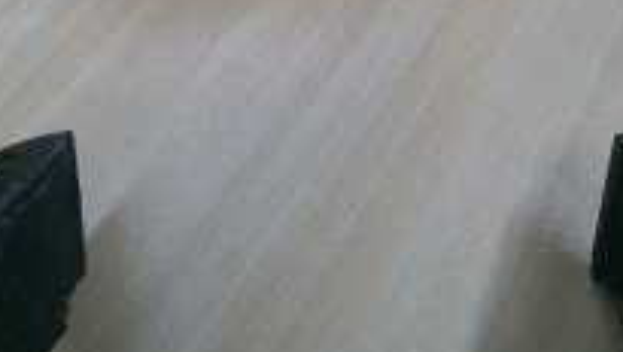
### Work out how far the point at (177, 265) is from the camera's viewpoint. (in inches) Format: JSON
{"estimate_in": 4.1}

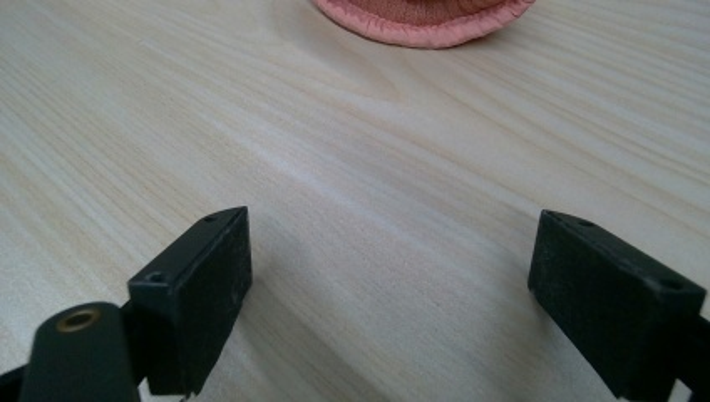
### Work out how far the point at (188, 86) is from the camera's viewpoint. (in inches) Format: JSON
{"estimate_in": 5.5}

